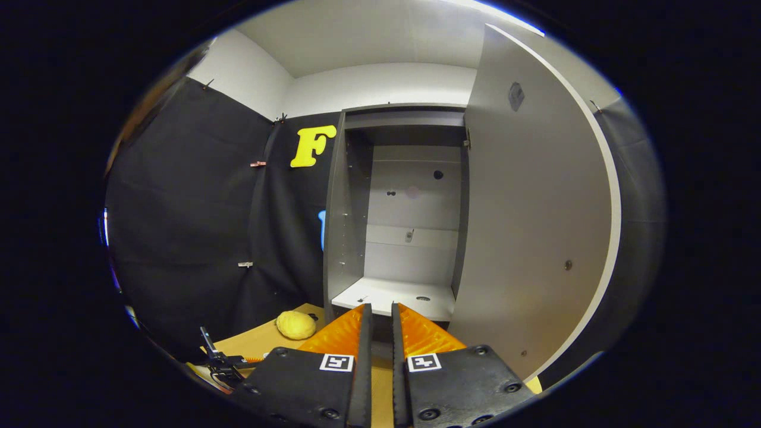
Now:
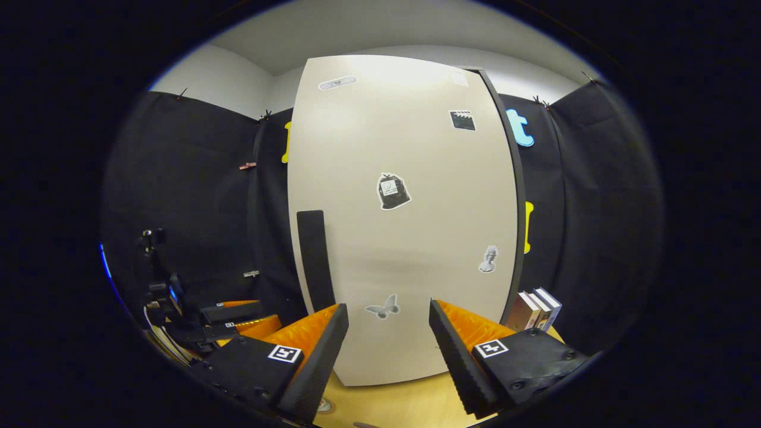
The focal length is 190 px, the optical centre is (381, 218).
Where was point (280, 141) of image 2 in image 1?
[291, 145]
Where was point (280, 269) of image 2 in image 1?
[272, 262]
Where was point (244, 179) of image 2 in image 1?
[253, 176]
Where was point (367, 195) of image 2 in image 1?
moved
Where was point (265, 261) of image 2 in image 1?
[260, 254]
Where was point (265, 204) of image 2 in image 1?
[269, 202]
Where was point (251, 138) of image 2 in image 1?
[264, 138]
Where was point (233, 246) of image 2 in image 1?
[233, 236]
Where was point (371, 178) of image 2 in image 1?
moved
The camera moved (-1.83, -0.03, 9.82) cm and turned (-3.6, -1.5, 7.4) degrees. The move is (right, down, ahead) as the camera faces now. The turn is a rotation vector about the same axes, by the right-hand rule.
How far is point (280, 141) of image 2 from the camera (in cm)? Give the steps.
Same point in image 1: (291, 145)
Lens distortion: too large to triangulate
Depth ~ 89.2 cm
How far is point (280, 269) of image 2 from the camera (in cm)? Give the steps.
Same point in image 1: (272, 262)
Lens distortion: too large to triangulate
Depth ~ 93.2 cm
